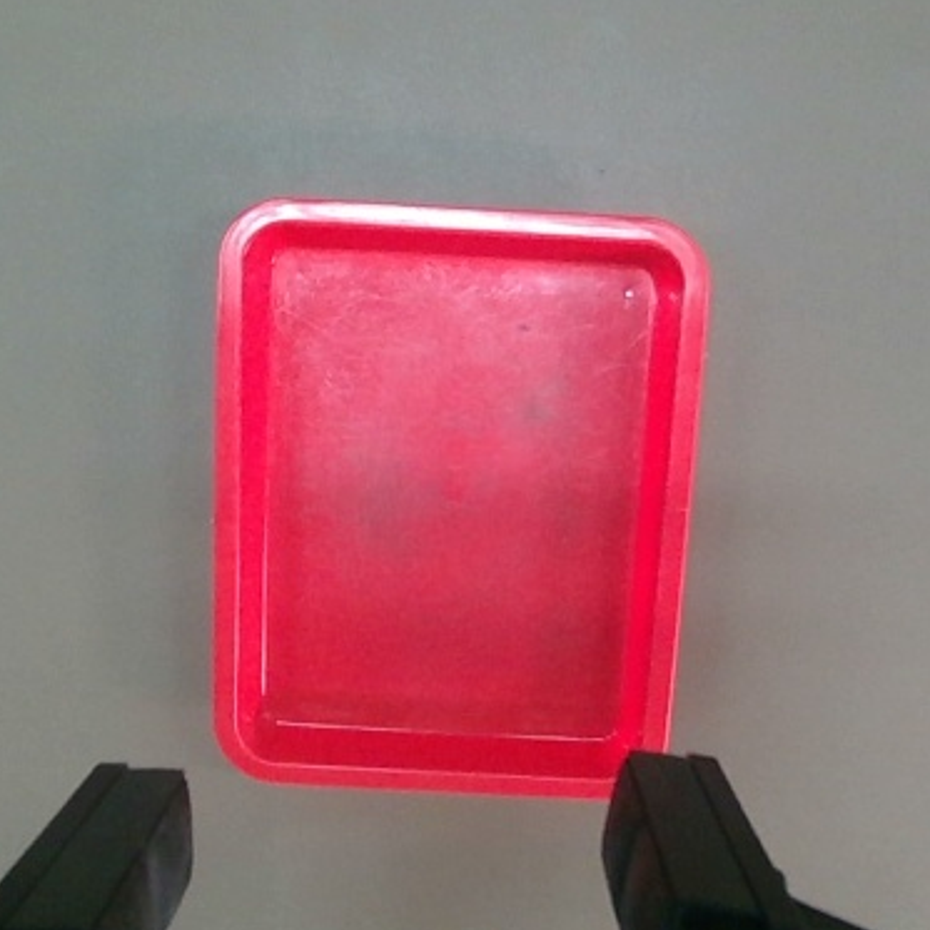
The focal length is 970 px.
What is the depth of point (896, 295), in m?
0.546
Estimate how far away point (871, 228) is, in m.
0.541
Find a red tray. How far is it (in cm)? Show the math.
Location: (457, 392)
Edge pixels: (437, 789), (467, 209)
Span in pixels = sqrt((467 - 437)**2 + (789 - 209)**2) = 581 px
Actual span ~ 33.2 cm
Depth = focal length * actual span / span in pixels = 970 * 33.2 / 581 = 55.4 cm
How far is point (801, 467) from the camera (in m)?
0.562
